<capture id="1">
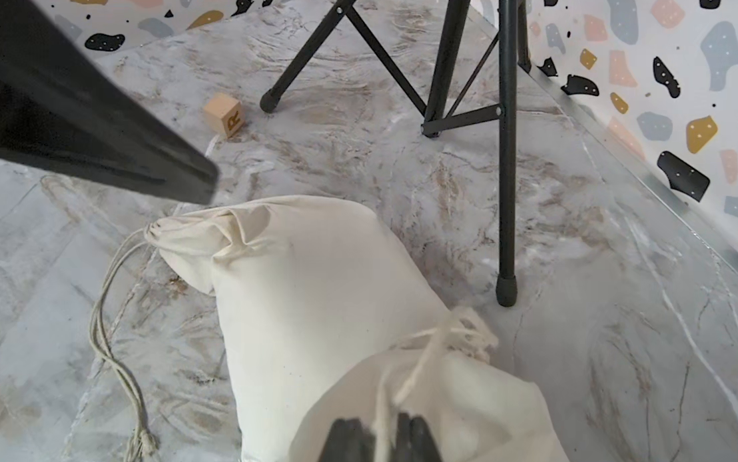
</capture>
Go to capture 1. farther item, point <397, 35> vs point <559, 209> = point <397, 35>
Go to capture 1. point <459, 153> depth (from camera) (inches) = 18.9
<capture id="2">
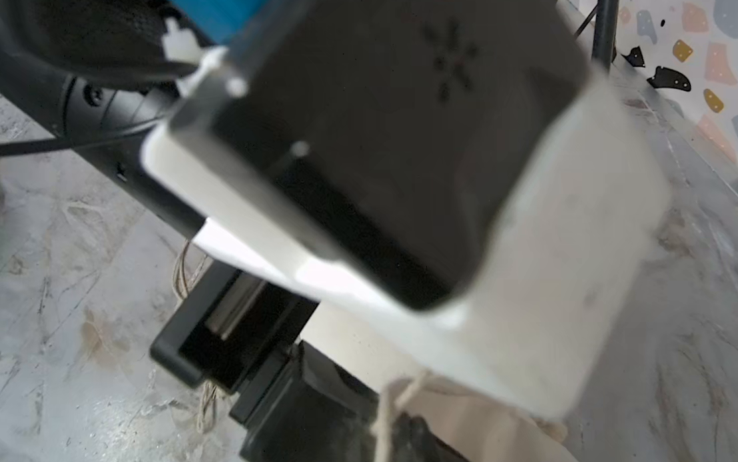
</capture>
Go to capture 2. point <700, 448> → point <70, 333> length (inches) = 19.8
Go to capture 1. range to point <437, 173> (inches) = 18.4
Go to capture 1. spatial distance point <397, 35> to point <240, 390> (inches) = 17.9
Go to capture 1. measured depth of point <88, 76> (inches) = 3.8
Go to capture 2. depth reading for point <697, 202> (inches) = 16.8
